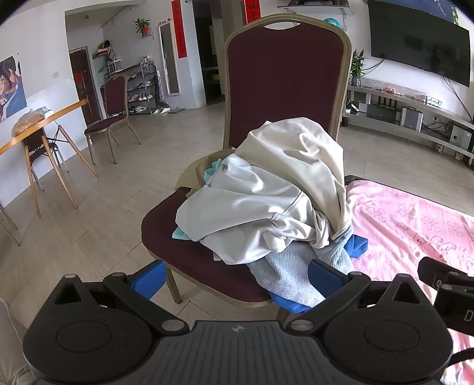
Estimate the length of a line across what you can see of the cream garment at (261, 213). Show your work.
True size ≈ 16.8 cm
Edge pixels: (227, 263), (285, 180)
Size in pixels = sqrt((285 - 227)^2 + (263 - 180)^2) = 101 px
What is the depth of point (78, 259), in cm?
105.3
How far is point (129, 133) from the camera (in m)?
2.907
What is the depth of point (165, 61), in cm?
313.1
